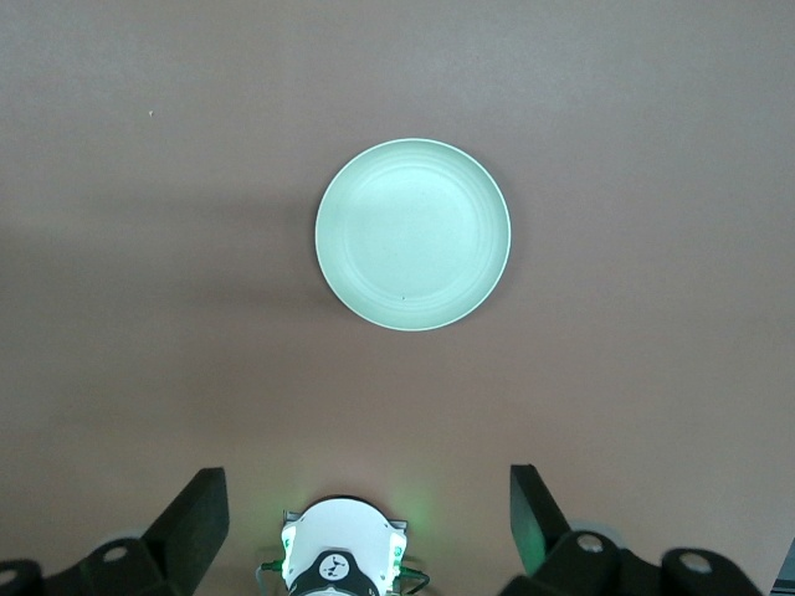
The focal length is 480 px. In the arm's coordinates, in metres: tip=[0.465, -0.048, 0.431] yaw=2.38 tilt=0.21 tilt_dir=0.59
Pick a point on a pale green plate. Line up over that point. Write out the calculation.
Pale green plate: at (413, 230)
Spot straight below the gripper: (403, 234)
Error right in the image ≈ 0.011 m
Error up in the image ≈ 0.005 m
Image right, in the arm's axes = (cos(yaw), sin(yaw)) = (cos(2.38), sin(2.38)) = (-0.724, 0.690)
Image up, in the arm's axes = (-sin(yaw), cos(yaw)) = (-0.690, -0.724)
Move = error right · image right + error up · image up = 0.011 · (-0.724, 0.690) + 0.005 · (-0.690, -0.724) = (-0.011, 0.004) m
Target = tip + move = (0.465, -0.048) + (-0.011, 0.004) = (0.454, -0.044) m
Length of the move = √((-0.011)² + 0.004²) = 0.012 m
Already lined up (within 0.02 m)? 0.012 < 0.02, so yes
